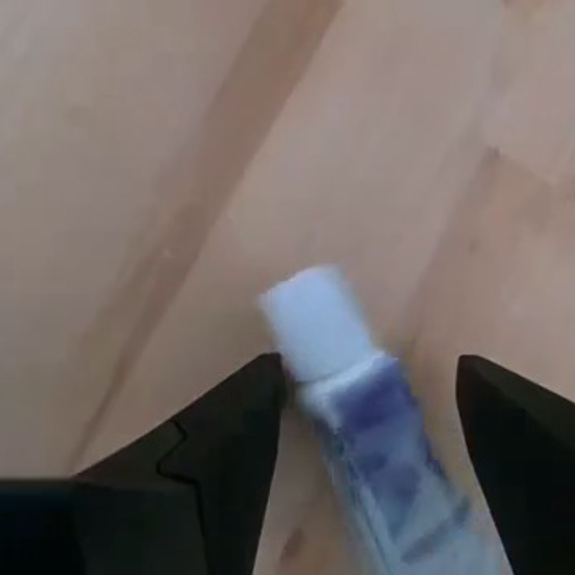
Could you estimate how far the tube at (361, 432) is from the fingertips of the gripper?
(a) 1.3 centimetres
(b) 2.6 centimetres
Answer: (a)
